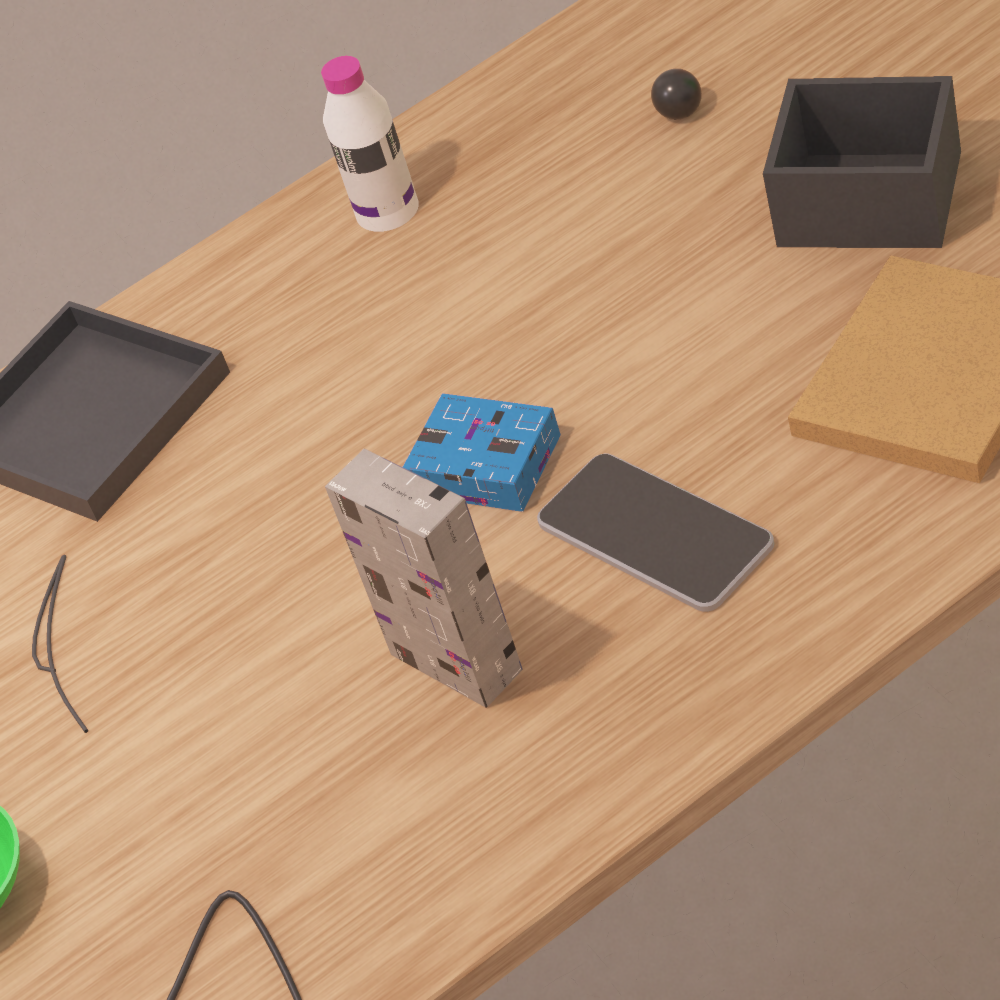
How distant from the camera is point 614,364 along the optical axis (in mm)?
1882

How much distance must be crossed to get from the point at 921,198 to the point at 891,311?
0.09 metres

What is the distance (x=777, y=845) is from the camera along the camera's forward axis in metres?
2.50

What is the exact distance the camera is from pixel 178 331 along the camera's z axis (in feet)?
6.61

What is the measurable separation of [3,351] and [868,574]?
1800 mm

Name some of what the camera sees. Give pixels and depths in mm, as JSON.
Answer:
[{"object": "tray", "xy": [96, 406], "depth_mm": 1971}, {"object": "bin", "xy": [863, 139], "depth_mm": 1961}]

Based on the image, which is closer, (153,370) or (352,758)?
(352,758)

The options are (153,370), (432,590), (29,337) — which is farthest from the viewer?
(29,337)

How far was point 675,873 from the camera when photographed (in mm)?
2502

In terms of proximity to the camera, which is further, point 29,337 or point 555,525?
point 29,337

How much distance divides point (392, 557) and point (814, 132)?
557 millimetres

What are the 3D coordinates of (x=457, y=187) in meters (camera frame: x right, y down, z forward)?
(-0.034, -0.247, 2.058)

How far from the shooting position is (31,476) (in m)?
1.90

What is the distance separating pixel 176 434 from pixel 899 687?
0.95m

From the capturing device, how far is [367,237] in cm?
204.1

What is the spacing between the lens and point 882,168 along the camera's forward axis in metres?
1.85

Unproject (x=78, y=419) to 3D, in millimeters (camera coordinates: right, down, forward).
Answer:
(-318, -61, 1965)

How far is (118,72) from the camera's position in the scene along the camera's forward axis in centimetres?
361.5
